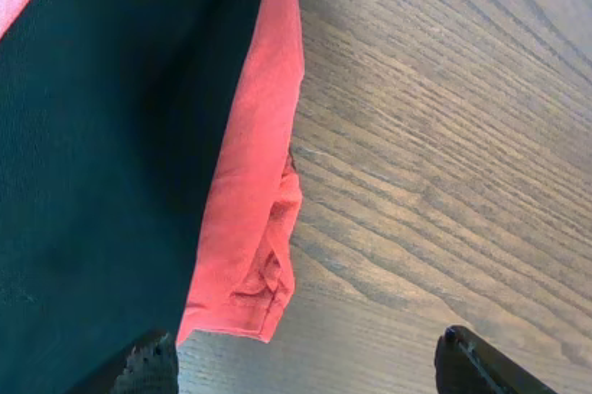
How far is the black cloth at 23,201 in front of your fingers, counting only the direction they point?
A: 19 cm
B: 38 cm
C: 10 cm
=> C
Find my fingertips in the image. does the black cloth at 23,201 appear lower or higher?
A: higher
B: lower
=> A
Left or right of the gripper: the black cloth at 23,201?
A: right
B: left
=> B
